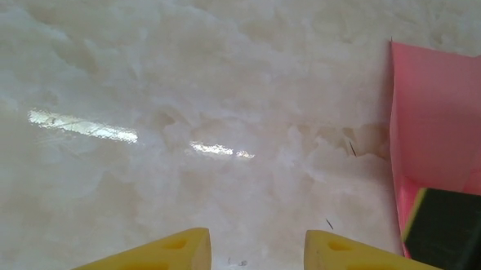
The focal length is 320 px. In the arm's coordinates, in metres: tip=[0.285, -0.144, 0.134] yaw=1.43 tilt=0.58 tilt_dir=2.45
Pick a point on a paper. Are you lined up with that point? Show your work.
Paper: pixel (451, 144)
Going straight down, the gripper lands at: (196, 185)
Error right in the picture ≈ 0.210 m
Error up in the picture ≈ 0.027 m
Picture right, in the arm's axes = (cos(yaw), sin(yaw)) = (cos(1.43), sin(1.43)) = (0.140, 0.990)
Picture up, in the arm's axes = (-sin(yaw), cos(yaw)) = (-0.990, 0.140)
Move = error right * picture right + error up * picture up = 0.210 * (0.140, 0.990) + 0.027 * (-0.990, 0.140) = (0.003, 0.212) m
Target = tip + move = (0.285, -0.144) + (0.003, 0.212) = (0.288, 0.068) m
Distance to move = sqrt(0.003^2 + 0.212^2) = 0.212 m
Lined up (within 0.02 m)? 0.212 >= 0.02, so no
